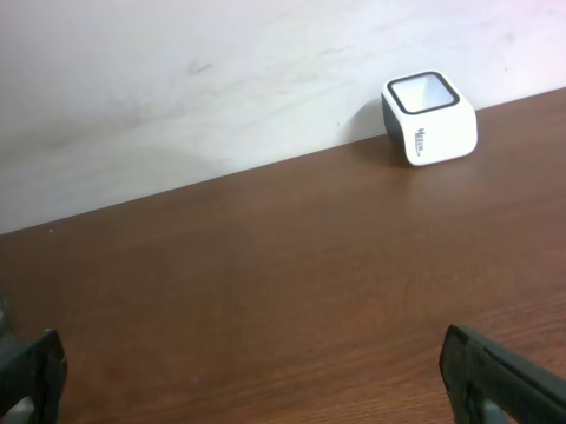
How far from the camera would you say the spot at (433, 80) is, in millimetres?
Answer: About 537 millimetres
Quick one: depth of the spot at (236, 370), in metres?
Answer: About 0.299 metres
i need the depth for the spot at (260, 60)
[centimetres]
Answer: About 55.3 centimetres
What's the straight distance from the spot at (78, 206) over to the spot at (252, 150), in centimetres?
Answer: About 31.5 centimetres
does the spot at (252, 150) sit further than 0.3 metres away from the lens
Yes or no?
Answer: Yes
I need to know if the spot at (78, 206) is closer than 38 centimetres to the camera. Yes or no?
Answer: No
